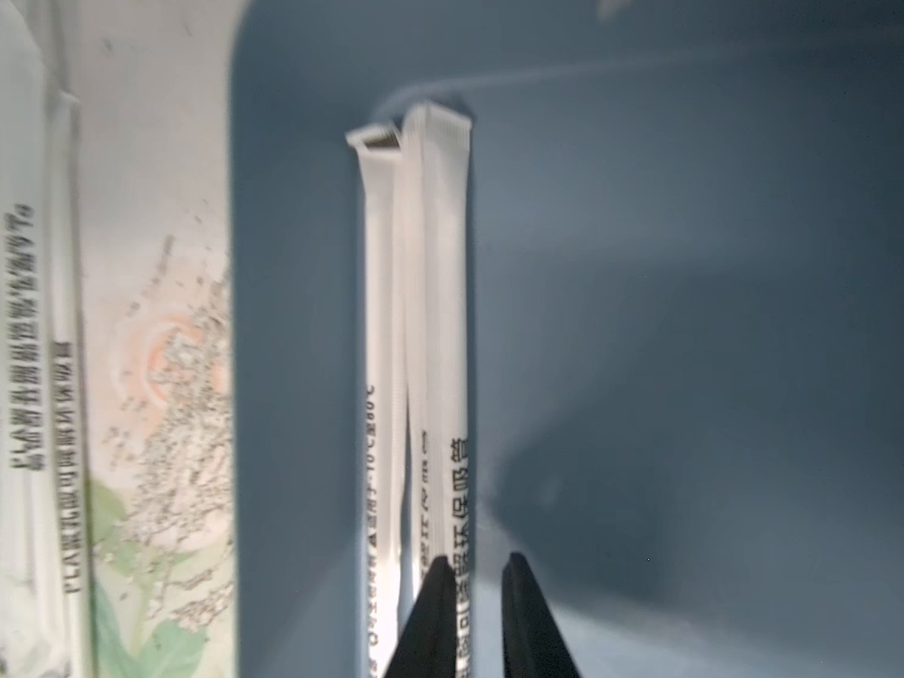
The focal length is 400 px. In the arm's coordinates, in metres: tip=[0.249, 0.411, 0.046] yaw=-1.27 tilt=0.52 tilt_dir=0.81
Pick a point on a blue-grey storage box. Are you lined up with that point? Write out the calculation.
Blue-grey storage box: pixel (756, 157)
Where the gripper would land: (489, 529)
Gap right in the image ≈ 0.064 m
Gap up in the image ≈ 0.091 m
Image right, in the arm's axes = (cos(yaw), sin(yaw)) = (cos(-1.27), sin(-1.27)) = (0.296, -0.955)
Image up, in the arm's axes = (-sin(yaw), cos(yaw)) = (0.955, 0.296)
Move = gap right × image right + gap up × image up = 0.064 × (0.296, -0.955) + 0.091 × (0.955, 0.296) = (0.106, -0.034) m
Target = tip + move = (0.249, 0.411) + (0.106, -0.034) = (0.355, 0.377) m
Distance to move = √(0.106² + (-0.034)²) = 0.111 m
Lined up (within 0.02 m)? 0.111 ≥ 0.02, so no
